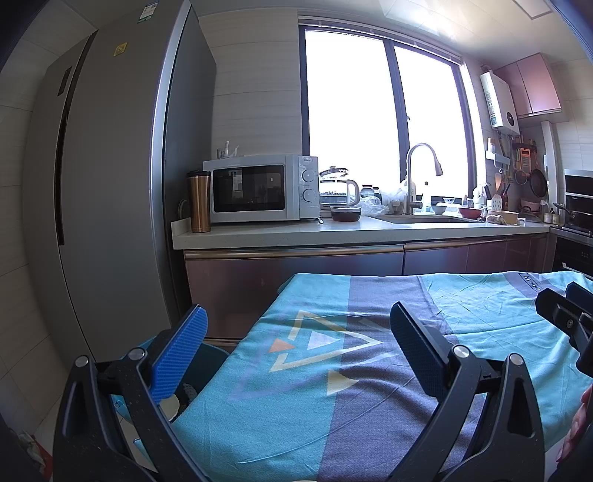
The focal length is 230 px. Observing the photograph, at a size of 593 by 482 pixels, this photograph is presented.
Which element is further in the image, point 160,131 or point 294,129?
point 294,129

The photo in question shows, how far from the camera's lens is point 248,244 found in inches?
26.35

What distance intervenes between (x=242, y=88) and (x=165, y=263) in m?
1.042

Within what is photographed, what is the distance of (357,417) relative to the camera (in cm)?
15.9

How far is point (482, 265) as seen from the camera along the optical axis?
762 millimetres

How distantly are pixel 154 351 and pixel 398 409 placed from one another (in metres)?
0.214

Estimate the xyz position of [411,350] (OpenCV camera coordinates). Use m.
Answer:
(0.049, 0.048, 0.082)

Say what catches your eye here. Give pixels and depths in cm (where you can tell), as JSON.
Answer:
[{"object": "glass kettle", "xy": [337, 187]}, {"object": "teal bin", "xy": [208, 365], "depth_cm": 33.5}, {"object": "faucet", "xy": [409, 179], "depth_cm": 117.6}, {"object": "microwave", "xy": [259, 189], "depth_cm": 83.0}, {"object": "tall grey fridge", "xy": [111, 185], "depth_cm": 49.8}, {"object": "copper tumbler", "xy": [199, 202], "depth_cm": 68.5}]

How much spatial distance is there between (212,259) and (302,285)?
33.2 centimetres

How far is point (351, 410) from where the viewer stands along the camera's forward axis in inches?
6.61

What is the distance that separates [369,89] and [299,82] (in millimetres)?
507

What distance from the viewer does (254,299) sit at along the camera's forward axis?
0.699 m

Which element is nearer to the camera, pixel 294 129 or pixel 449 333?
pixel 449 333

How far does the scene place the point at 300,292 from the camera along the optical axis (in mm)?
444

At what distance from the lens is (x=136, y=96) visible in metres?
0.455

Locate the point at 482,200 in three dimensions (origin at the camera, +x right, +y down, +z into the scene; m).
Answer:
(1.412, -0.310, 1.309)

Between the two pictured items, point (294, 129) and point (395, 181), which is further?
point (395, 181)

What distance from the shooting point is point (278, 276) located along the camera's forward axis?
2.262 feet
